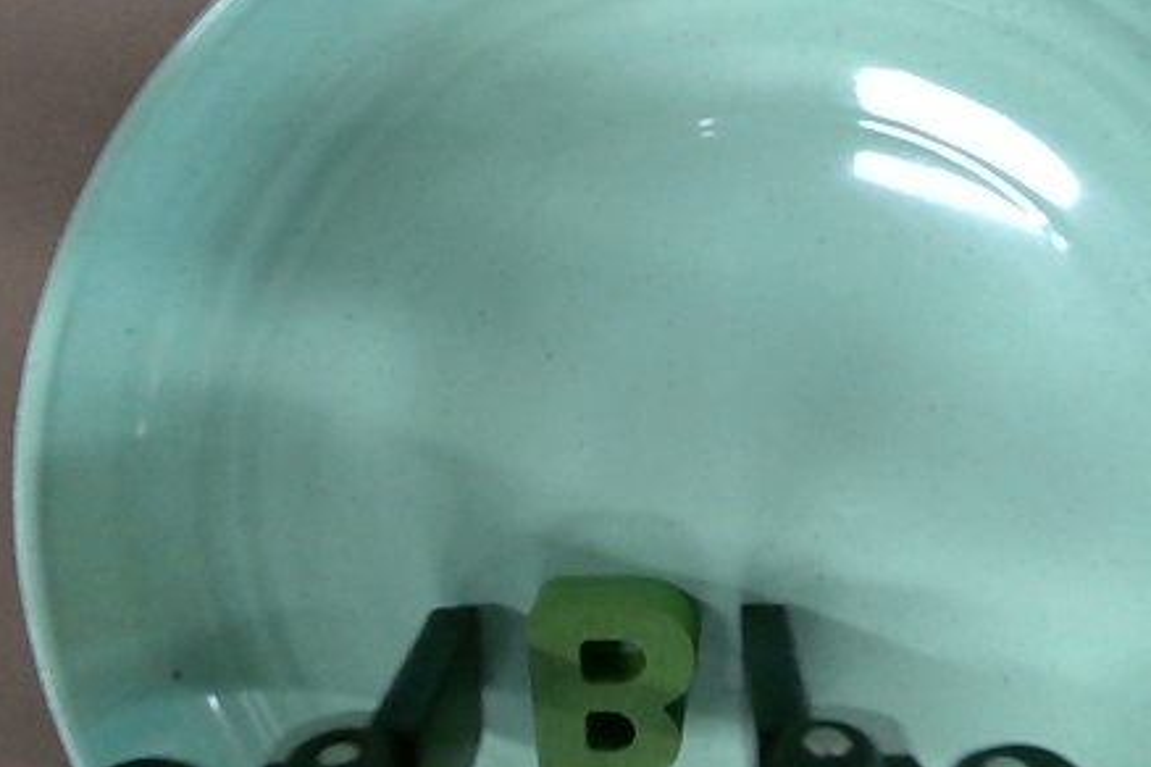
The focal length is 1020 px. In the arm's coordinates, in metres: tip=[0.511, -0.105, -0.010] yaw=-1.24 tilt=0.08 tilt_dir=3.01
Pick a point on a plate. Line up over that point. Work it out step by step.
Plate: at (928, 337)
Going straight down, the gripper lands at: (606, 660)
Offset right in the picture ≈ 0.047 m
Offset up in the picture ≈ 0.055 m
Picture right, in the arm's axes = (cos(yaw), sin(yaw)) = (cos(-1.24), sin(-1.24)) = (0.325, -0.946)
Picture up, in the arm's axes = (-sin(yaw), cos(yaw)) = (0.946, 0.325)
Move = offset right × picture right + offset up × picture up = 0.047 × (0.325, -0.946) + 0.055 × (0.946, 0.325) = (0.067, -0.027) m
Goal = tip + move = (0.511, -0.105) + (0.067, -0.027) = (0.578, -0.132) m
Distance to move = √(0.067² + (-0.027)²) = 0.072 m
Lined up already (within 0.02 m)? 0.072 ≥ 0.02, so no
